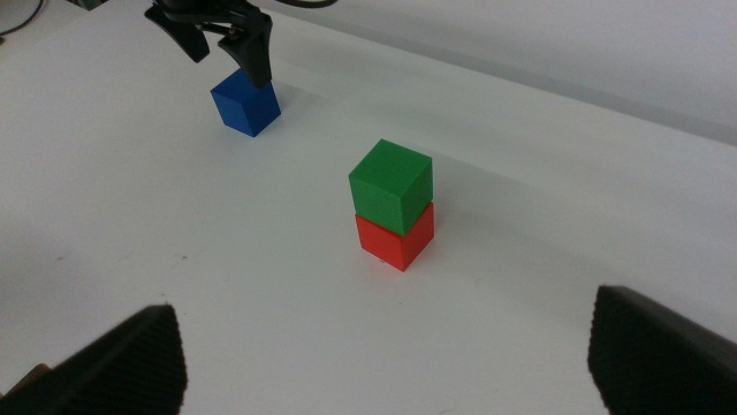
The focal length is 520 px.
[request] To center the gripper on the red cube at (x=393, y=240), go left or right?
[reply] right
[request] depth of the green cube at (x=392, y=183)
[reply] roughly 40.3 cm
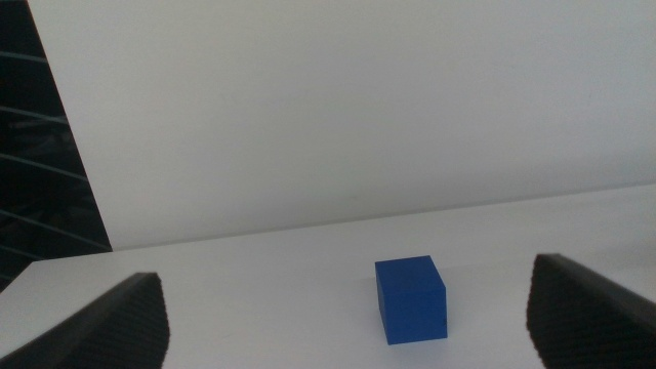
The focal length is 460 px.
[request] To center the gripper on the blue cube, go left or right?
[reply] right
[request] depth of the blue cube
[reply] roughly 37.1 cm
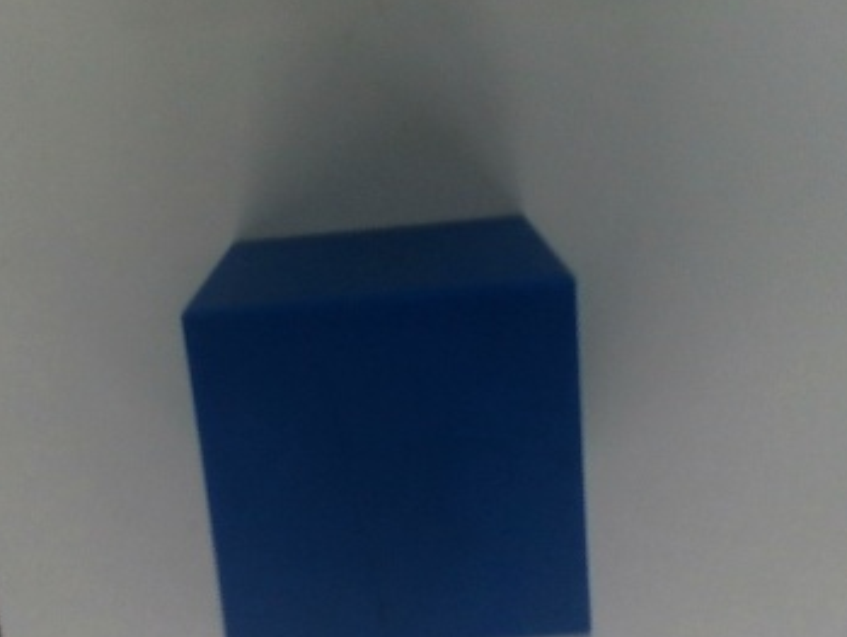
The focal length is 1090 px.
[request] depth of the blue cube at (x=390, y=454)
[reply] roughly 14.1 cm
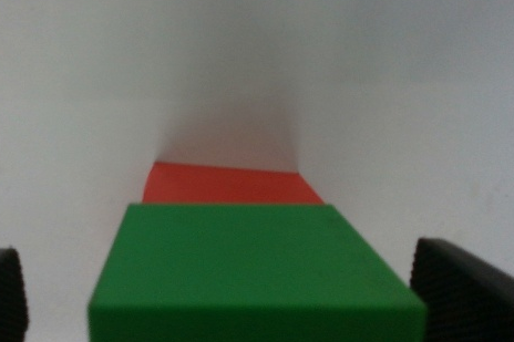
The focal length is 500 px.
[request] depth of the red cube at (x=230, y=183)
[reply] roughly 15.7 cm
